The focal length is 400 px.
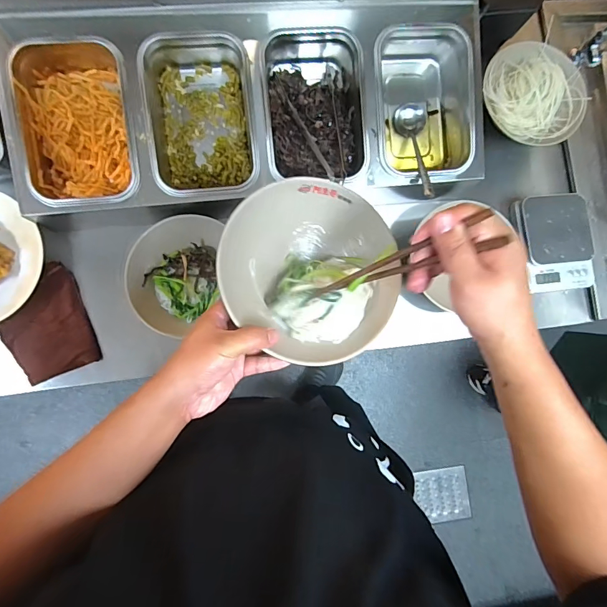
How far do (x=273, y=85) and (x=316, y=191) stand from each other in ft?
1.099

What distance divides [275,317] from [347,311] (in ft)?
0.284

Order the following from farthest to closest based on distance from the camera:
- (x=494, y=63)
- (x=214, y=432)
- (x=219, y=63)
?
(x=494, y=63)
(x=219, y=63)
(x=214, y=432)

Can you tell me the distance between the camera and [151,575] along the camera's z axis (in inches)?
10.69

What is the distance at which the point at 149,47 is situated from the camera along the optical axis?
0.589 m

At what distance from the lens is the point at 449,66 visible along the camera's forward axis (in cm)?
70.5

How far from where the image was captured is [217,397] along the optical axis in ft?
1.391

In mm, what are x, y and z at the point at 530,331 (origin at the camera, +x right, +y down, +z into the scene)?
(191, 24, 337)

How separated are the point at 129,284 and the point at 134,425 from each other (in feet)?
1.206

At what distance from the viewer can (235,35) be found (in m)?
0.613

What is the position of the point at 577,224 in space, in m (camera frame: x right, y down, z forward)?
(0.540, -0.156, 0.787)

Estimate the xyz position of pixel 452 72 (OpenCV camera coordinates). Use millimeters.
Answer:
(259, -403, 696)

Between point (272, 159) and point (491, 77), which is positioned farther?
point (491, 77)

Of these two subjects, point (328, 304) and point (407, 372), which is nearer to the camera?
point (328, 304)

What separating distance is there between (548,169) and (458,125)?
276 mm

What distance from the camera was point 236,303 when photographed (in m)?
0.433

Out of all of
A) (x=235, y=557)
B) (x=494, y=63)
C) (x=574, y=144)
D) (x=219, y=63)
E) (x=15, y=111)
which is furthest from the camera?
(x=574, y=144)

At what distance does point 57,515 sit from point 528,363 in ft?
1.379

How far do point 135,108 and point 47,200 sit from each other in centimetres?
20.1

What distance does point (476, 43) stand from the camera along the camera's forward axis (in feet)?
2.174

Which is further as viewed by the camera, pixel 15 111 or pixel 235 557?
pixel 15 111

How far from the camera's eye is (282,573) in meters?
0.271

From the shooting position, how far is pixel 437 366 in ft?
5.276
